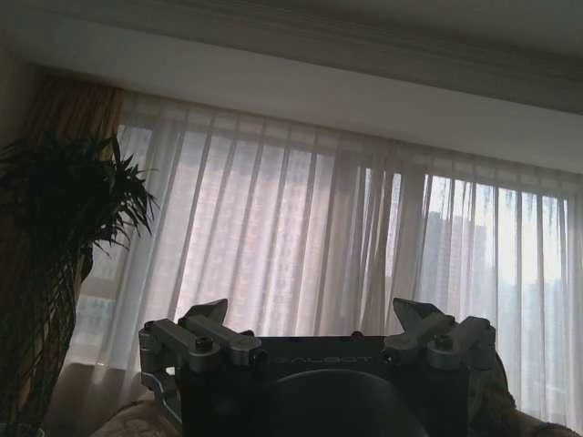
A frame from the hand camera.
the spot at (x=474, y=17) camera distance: 1.63m
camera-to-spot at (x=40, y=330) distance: 1.62m
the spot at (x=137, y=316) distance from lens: 2.30m
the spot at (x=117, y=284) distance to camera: 2.34m
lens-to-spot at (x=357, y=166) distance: 2.63m
